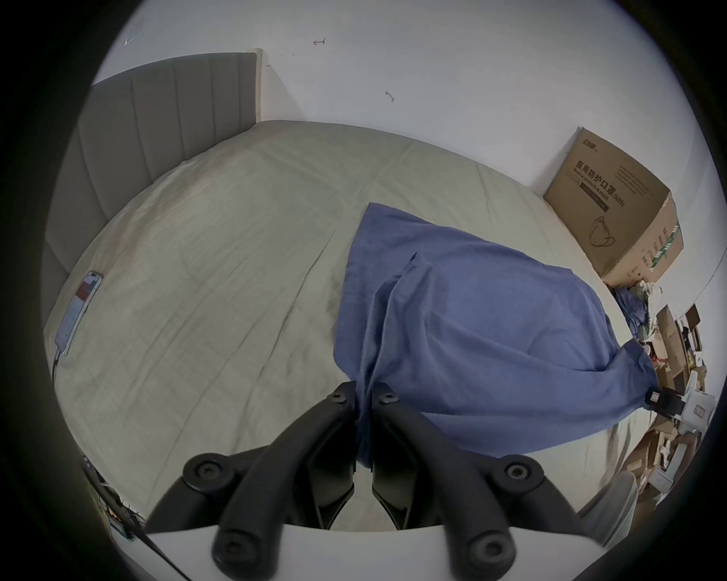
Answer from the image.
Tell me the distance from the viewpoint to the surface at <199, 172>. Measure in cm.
In camera coordinates, the surface at <199, 172> has a depth of 35.9 centimetres.
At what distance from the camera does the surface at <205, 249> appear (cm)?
In camera coordinates, the surface at <205, 249> has a depth of 23.2 centimetres.
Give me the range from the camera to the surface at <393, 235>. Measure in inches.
Measured from the camera, the surface at <393, 235> is 11.3 inches away.
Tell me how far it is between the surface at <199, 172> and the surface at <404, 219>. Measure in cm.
Straight-line distance, the surface at <199, 172> to the surface at <404, 219>: 48.6 centimetres.
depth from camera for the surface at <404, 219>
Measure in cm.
The estimated depth of the surface at <404, 219> from the camera is 31.6 centimetres.
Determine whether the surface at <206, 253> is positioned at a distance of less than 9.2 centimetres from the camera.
No.
